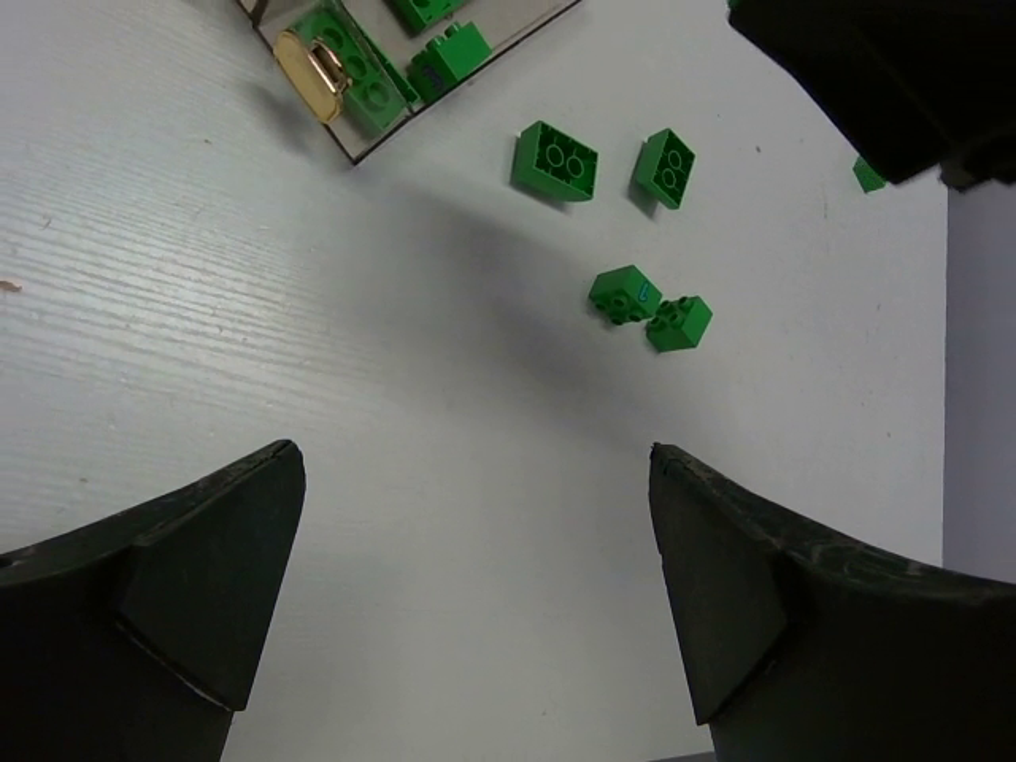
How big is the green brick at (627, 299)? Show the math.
True span ≈ 4.2 cm
Edge pixels: (601, 273), (647, 319)
Apparent span = √((647 - 601)² + (319 - 273)²) = 65 px
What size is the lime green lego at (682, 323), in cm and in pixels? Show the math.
True span ≈ 4.2 cm
Edge pixels: (647, 329), (710, 319)
Apparent span = √((710 - 647)² + (329 - 319)²) = 64 px
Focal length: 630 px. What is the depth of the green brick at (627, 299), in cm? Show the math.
Depth = focal length · true span / apparent span = 630 · 4.2 / 65 = 40.7 cm
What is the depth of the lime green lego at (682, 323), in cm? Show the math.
Depth = focal length · true span / apparent span = 630 · 4.2 / 64 = 41.3 cm
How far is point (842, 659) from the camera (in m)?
0.066
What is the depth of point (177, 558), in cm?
9.2
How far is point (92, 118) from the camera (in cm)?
25.6
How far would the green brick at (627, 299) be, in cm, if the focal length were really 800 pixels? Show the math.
Depth = focal length · true span / apparent span = 800 · 4.2 / 65 = 51.7 cm
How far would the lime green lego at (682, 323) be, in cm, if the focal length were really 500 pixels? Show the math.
Depth = focal length · true span / apparent span = 500 · 4.2 / 64 = 32.8 cm
